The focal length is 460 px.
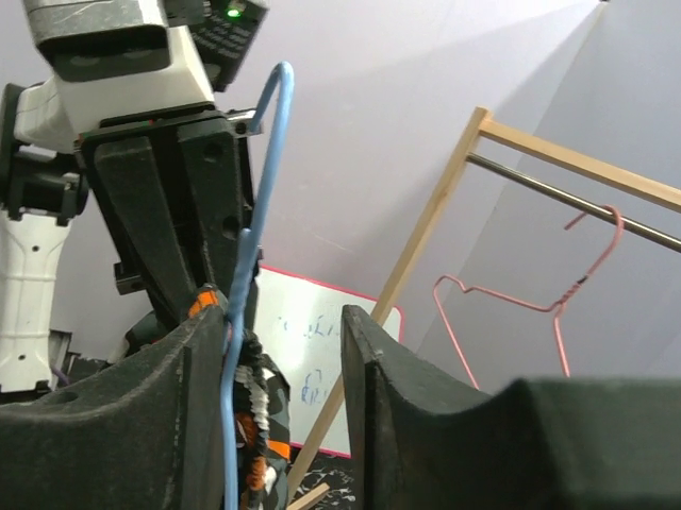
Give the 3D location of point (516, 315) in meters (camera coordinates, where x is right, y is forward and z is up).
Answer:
(0.338, 0.917, -0.117)

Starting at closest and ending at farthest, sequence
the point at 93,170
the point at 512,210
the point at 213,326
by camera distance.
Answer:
the point at 213,326 < the point at 93,170 < the point at 512,210

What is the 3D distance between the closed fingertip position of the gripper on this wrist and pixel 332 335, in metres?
0.721

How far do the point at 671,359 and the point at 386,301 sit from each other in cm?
46.5

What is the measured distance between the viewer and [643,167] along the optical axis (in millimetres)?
793

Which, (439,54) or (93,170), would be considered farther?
(439,54)

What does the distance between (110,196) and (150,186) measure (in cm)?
1.6

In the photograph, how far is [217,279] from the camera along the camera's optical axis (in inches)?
7.65

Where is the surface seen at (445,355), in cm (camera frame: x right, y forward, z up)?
(23.1, 104.5, -22.4)

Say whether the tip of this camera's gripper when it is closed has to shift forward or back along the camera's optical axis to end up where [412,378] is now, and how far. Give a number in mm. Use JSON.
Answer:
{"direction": "back", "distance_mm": 65}

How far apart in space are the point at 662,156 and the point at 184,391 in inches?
35.05

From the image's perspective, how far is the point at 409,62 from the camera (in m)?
0.831

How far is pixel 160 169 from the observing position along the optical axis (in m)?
0.183

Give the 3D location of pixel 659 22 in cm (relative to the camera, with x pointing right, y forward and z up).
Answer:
(54.3, 83.0, 39.8)

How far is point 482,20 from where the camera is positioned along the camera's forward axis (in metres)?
0.847

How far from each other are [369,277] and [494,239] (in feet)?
0.913

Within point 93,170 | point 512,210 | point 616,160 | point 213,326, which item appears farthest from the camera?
point 512,210

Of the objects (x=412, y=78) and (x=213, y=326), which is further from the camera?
(x=412, y=78)

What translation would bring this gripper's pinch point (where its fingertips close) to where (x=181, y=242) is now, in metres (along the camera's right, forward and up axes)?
(-0.049, 0.046, 0.024)

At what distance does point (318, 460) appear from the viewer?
80.5 cm

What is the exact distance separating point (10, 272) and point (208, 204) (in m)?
0.393

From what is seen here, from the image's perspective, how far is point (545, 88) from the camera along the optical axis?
3.108ft

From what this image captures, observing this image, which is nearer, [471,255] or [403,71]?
[403,71]

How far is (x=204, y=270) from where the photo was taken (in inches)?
7.68

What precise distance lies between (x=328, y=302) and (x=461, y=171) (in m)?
0.458

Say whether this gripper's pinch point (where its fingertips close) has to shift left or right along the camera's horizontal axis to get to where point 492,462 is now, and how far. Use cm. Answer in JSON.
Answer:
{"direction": "right", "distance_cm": 3.3}

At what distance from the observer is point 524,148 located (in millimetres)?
447
